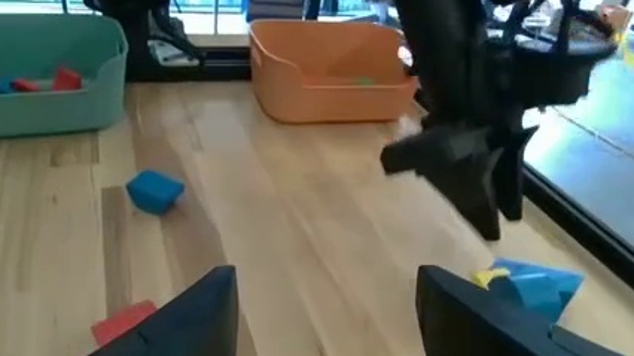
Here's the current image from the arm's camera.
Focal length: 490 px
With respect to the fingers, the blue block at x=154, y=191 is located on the left.
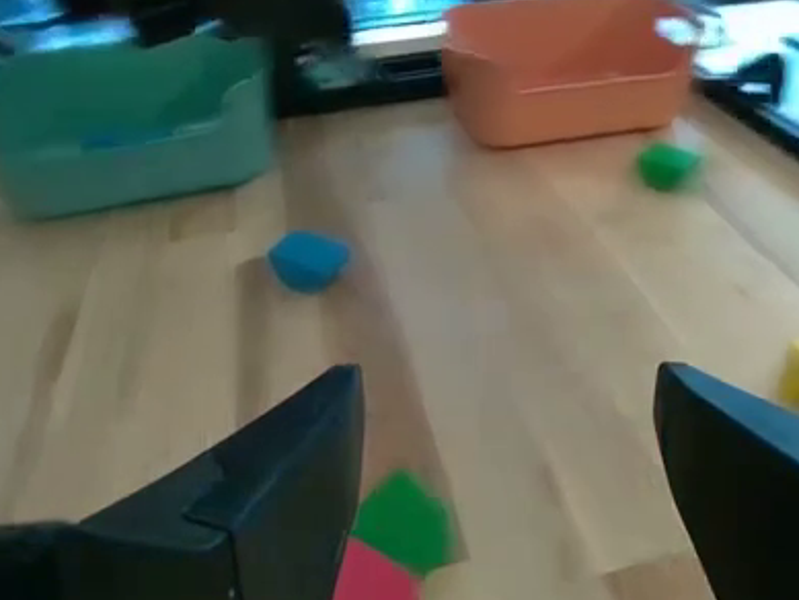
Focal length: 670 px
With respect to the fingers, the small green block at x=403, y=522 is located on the left.
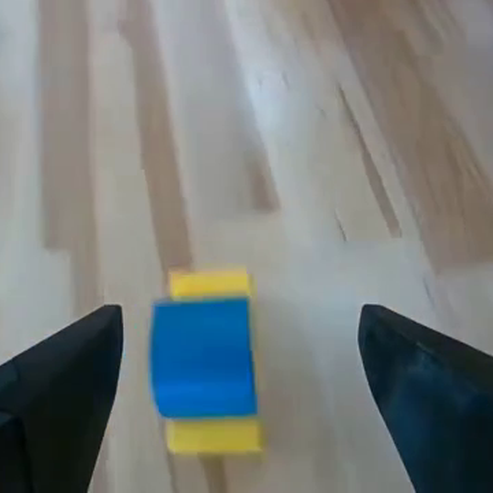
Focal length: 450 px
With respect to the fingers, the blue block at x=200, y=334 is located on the left.
